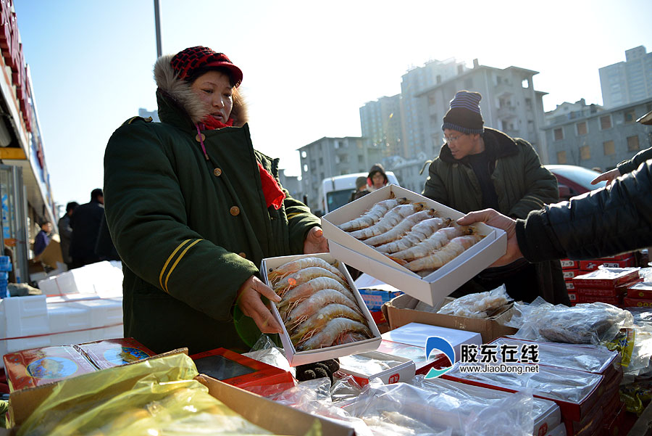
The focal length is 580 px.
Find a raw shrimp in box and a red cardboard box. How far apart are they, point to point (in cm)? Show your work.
Raw shrimp in box: pixel (411, 241), depth ≈ 116.2 cm
Red cardboard box: pixel (243, 371), depth ≈ 103.0 cm
Gap in the image plane ≈ 38.8 cm
Depth gap = 116.2 - 103.0 = 13.2 cm
Straight-line distance = √(gap in the image plane² + depth gap²) = √(38.8² + 13.2²) = 41.0 cm
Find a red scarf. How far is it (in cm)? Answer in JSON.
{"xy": [264, 175], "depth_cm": 142.5}
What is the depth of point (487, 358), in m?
1.128
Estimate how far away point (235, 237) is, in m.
1.336
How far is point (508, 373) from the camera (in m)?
1.105
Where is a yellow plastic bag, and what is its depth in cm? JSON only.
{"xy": [137, 404], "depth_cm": 78.0}
